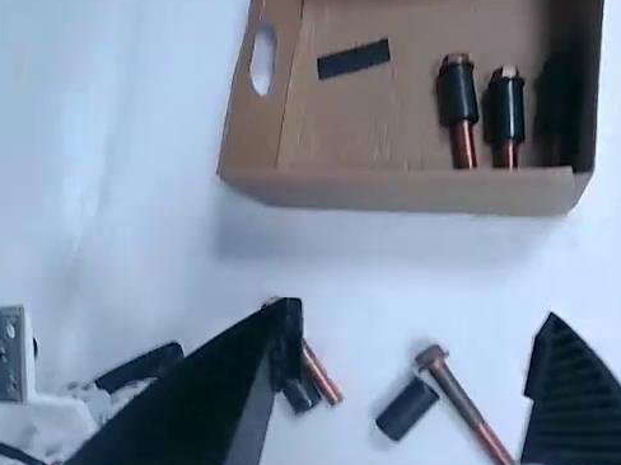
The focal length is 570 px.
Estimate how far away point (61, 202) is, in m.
0.431
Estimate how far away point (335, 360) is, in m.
0.333
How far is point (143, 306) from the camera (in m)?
0.384
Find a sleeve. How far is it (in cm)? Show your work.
Pixel: (401, 412)
Endpoints: (384, 434), (428, 384)
Apparent span = √((428 − 384)² + (434 − 384)²) = 67 px
Physical span ≈ 3.6 cm
Depth = focal length × physical span / apparent span = 570 × 3.6 / 67 = 30.6 cm
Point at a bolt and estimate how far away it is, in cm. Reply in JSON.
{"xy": [465, 412], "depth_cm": 29.6}
